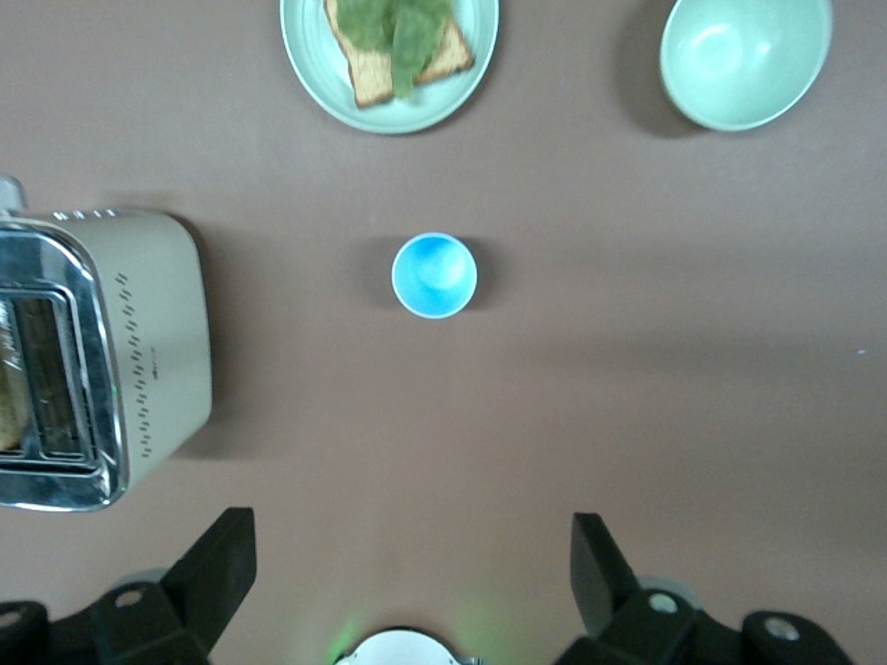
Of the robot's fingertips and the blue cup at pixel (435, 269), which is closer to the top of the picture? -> the blue cup at pixel (435, 269)
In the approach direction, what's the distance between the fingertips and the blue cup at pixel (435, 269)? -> 40.4 centimetres
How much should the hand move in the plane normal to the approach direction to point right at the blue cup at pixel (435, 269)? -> left 0.3 centimetres / up 9.9 centimetres
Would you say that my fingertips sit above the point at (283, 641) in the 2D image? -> yes
